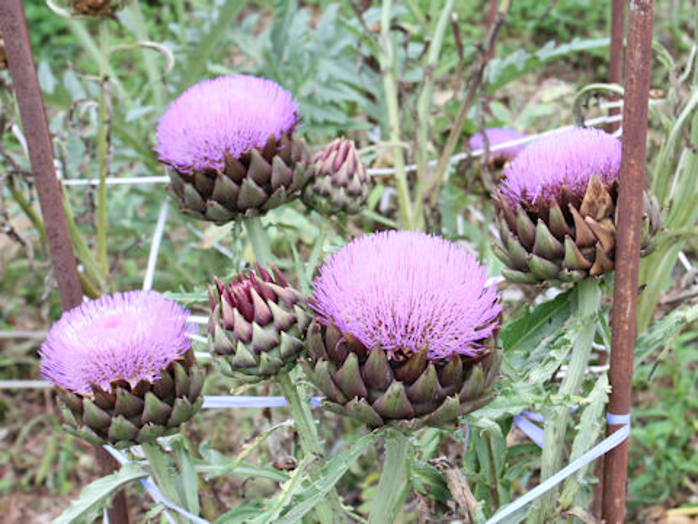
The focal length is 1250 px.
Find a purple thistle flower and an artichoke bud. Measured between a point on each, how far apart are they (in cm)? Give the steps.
Purple thistle flower: at (407, 294), depth: about 67.2 cm
Artichoke bud: at (397, 380), depth: about 67.5 cm
Gap across the image: about 4.7 cm
Depth gap = 67.5 - 67.2 = 0.3 cm
Straight-line distance = sqrt(gap across the image^2 + depth gap^2) = sqrt(4.7^2 + 0.3^2) = 4.7 cm
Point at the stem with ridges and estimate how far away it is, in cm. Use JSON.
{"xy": [101, 149], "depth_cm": 103.3}
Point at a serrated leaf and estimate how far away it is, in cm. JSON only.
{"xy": [586, 437], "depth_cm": 75.9}
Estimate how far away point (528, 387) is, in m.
0.74
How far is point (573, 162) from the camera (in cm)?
77.0
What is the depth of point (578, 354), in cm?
78.2
